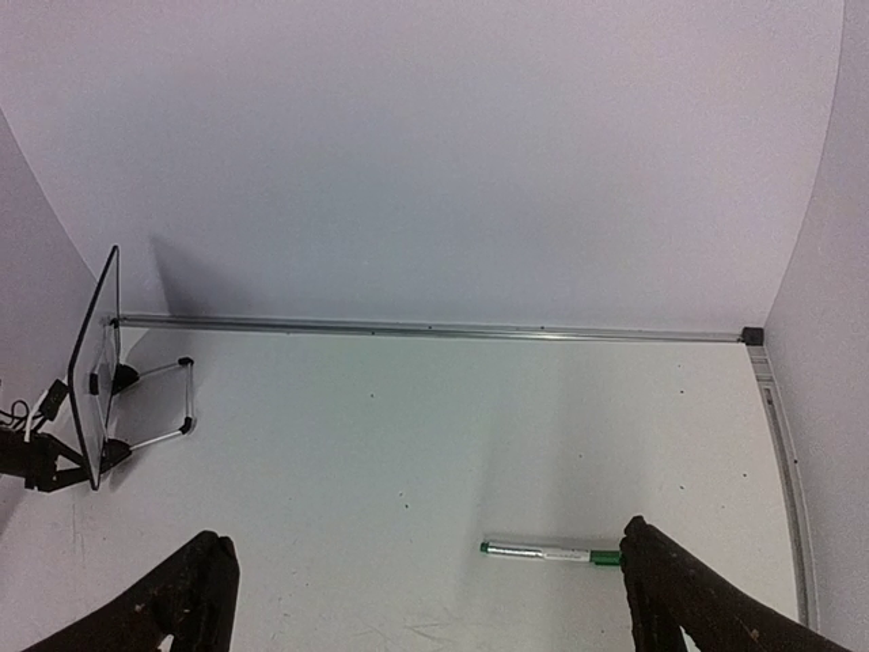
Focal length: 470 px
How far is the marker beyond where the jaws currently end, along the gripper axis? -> Approx. 17 cm.
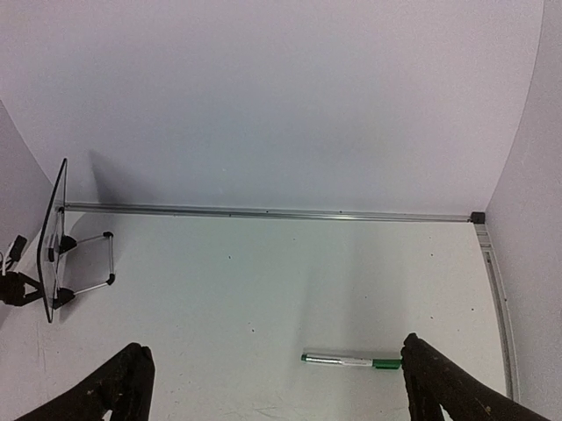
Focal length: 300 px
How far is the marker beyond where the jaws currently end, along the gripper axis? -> Approx. 17 cm.
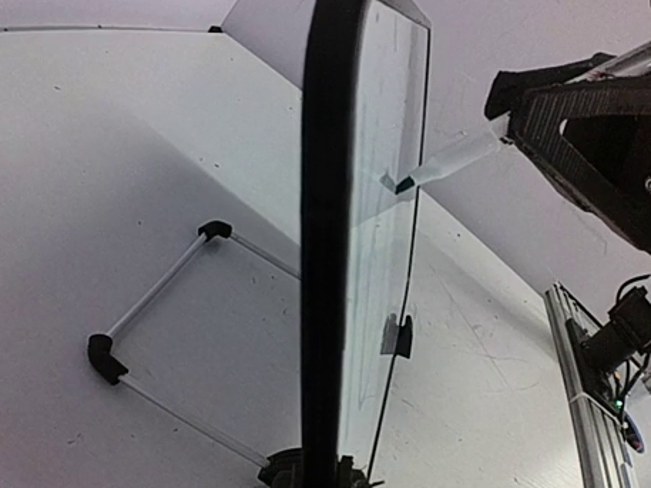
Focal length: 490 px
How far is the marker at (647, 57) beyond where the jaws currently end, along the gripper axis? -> Approx. 10 cm.
